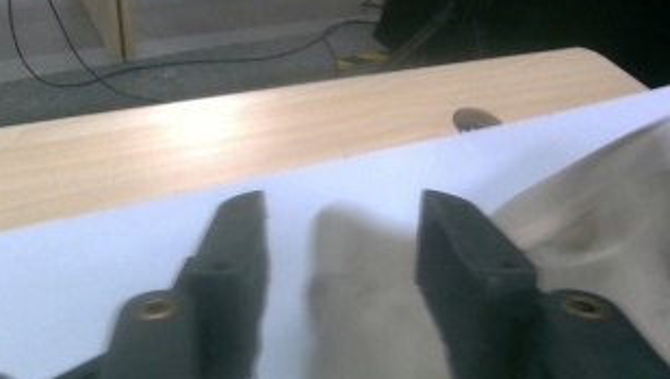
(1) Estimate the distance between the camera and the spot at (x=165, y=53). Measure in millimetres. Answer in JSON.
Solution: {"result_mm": 1435}
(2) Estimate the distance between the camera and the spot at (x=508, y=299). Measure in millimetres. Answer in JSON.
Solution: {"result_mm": 72}
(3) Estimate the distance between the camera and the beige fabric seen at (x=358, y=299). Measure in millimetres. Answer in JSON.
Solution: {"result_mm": 218}
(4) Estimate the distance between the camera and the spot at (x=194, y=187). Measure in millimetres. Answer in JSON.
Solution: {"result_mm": 286}
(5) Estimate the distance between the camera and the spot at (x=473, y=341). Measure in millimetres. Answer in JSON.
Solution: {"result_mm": 75}
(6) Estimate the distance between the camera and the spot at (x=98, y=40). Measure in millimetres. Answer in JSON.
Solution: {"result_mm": 1393}
